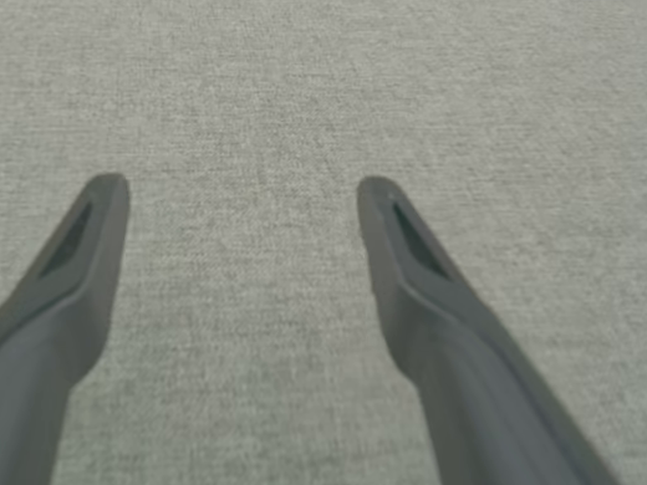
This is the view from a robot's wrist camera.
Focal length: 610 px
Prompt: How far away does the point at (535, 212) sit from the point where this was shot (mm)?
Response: Its depth is about 167 millimetres.

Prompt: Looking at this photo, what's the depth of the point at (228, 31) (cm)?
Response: The point at (228, 31) sits about 20.5 centimetres away.

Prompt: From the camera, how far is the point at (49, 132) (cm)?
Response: It's roughly 16.0 centimetres from the lens.

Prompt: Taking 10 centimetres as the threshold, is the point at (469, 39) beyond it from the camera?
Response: yes

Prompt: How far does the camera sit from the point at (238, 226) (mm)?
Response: 148 millimetres or so.

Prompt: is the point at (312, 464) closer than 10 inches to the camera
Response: yes

